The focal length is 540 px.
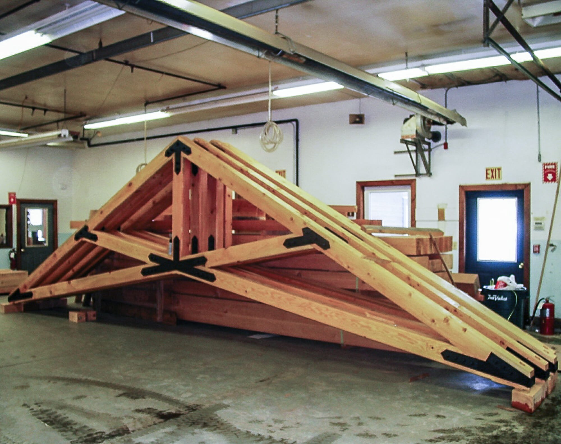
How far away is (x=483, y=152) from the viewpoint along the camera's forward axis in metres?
8.72

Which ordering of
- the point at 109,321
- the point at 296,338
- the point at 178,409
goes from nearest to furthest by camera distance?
the point at 178,409 < the point at 296,338 < the point at 109,321

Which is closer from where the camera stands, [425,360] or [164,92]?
[425,360]

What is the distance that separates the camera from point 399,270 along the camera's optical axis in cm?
501

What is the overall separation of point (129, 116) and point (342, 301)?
6.90m

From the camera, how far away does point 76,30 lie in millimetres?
5520

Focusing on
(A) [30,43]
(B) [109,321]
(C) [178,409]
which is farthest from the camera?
(B) [109,321]

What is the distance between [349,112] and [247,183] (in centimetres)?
505

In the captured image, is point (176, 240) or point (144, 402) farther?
point (176, 240)

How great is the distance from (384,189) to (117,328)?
5267 mm

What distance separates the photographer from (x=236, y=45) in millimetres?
5297

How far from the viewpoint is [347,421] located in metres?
4.02

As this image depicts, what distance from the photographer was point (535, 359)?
14.8 ft

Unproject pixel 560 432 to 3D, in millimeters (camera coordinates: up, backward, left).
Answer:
(-1493, -3816, -1986)

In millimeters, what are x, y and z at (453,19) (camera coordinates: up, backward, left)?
(2422, -6434, -2070)

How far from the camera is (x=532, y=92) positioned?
8.27 meters

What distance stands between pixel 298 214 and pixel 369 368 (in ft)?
5.69

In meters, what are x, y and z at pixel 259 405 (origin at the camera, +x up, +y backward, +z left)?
(-1.49, -4.37, 0.17)

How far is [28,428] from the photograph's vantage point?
390 cm

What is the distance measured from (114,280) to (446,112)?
17.7 ft

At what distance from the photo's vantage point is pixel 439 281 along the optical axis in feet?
17.5

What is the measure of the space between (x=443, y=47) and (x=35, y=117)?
957 cm

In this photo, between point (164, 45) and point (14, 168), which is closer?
point (164, 45)
